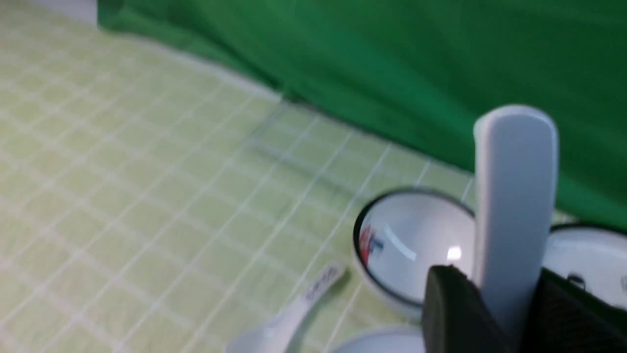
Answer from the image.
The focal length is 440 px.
In camera coordinates, the spot at (x=565, y=185) has a depth of 452 millimeters.
In this image, the depth of the spot at (x=498, y=235) is roughly 95 millimeters.
The spot at (x=488, y=143) and the spot at (x=383, y=173) differ in depth, and the closer of them is the spot at (x=488, y=143).
The depth of the spot at (x=111, y=270) is 384 millimeters.
distance from the spot at (x=111, y=270) to the spot at (x=383, y=173) is roughly 269 millimeters
A string stretched from the spot at (x=565, y=185) to the spot at (x=303, y=141) would measure 272 millimeters.
